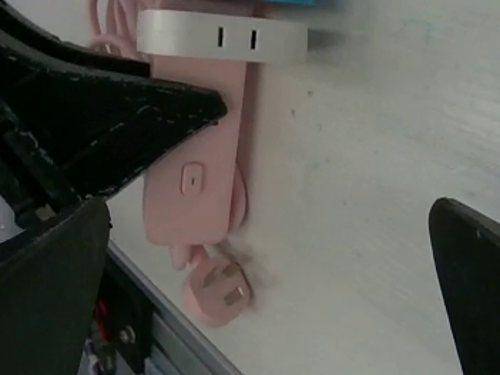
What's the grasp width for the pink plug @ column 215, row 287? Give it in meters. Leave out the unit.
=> 0.036
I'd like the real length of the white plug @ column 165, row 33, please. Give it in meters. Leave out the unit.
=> 0.066
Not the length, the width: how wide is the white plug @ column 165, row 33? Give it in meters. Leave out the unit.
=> 0.016
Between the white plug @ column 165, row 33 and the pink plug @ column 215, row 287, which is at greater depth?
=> pink plug
